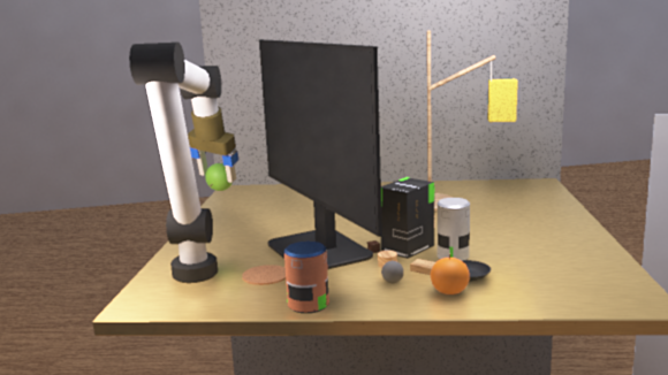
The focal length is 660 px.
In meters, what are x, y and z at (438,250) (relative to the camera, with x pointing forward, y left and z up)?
(1.362, -0.215, -0.129)

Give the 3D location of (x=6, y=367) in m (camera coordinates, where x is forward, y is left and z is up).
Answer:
(2.580, 1.278, -0.703)

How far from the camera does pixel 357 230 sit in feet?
5.147

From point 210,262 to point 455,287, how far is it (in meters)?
0.484

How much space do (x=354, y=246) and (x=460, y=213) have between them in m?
0.251

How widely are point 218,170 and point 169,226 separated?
30.2 cm

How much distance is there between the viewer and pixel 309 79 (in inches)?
52.85

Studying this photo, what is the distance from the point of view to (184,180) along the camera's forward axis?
1.238 m

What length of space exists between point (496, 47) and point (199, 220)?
40.50 inches

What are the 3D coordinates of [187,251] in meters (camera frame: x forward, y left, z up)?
(1.305, 0.289, -0.126)

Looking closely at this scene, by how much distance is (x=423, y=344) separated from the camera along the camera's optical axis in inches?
83.60

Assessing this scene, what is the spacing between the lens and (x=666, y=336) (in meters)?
2.044

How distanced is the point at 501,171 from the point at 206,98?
0.940m

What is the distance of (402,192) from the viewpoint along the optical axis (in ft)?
4.427

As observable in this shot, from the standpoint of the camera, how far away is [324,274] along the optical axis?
3.764 feet

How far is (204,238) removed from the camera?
1.291 meters

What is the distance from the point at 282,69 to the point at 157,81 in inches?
15.23

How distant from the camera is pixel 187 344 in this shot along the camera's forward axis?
2.697 metres
